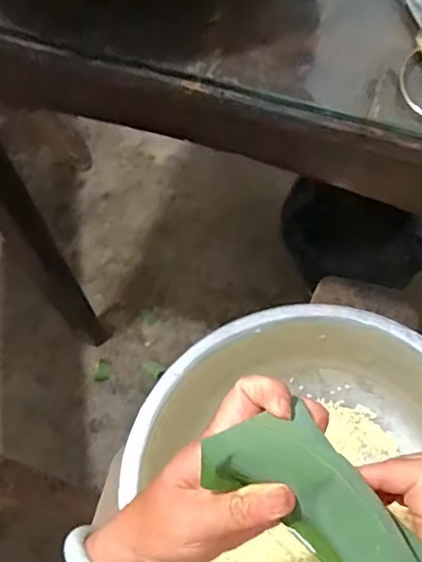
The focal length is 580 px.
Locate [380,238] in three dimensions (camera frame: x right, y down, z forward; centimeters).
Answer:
(29.1, -6.9, 99.2)

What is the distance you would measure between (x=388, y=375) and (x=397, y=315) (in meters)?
0.128

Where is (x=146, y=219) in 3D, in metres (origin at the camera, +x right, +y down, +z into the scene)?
(-0.137, -0.126, 1.364)

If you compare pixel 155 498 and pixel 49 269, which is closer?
pixel 155 498

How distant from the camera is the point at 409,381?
58.3 cm

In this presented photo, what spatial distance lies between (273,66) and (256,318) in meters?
0.238

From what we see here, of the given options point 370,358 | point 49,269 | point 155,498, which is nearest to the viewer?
point 155,498

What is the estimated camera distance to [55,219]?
135.8cm

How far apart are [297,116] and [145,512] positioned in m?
0.308

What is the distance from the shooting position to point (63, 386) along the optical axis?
3.986 ft

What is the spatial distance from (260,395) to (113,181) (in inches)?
45.50

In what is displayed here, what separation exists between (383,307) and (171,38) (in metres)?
0.397

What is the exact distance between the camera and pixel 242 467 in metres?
0.289

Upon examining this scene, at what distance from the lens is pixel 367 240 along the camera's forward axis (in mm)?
998

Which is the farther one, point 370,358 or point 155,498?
point 370,358

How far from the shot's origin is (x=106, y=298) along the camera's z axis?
4.196 ft

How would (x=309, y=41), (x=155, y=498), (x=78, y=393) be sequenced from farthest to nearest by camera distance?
1. (x=78, y=393)
2. (x=309, y=41)
3. (x=155, y=498)

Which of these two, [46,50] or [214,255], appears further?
[214,255]

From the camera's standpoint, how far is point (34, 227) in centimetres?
94.3

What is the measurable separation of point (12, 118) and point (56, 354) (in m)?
0.530

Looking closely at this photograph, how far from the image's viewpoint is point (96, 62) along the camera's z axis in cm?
48.2

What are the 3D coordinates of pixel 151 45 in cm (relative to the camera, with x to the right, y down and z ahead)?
(-4.1, -17.2, 48.4)

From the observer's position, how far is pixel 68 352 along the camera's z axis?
1.249 m
